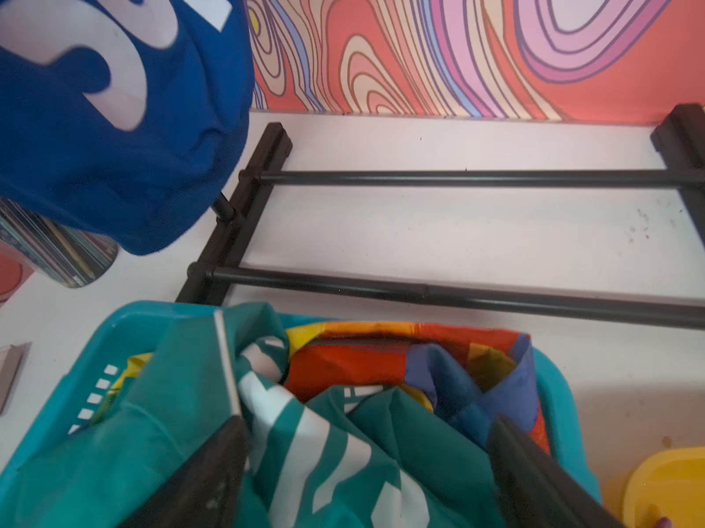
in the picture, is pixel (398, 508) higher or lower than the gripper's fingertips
Lower.

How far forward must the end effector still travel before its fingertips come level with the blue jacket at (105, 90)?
18.1 cm.

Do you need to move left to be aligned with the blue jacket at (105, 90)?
Yes.

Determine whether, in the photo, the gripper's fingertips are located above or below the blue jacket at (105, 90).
Below.

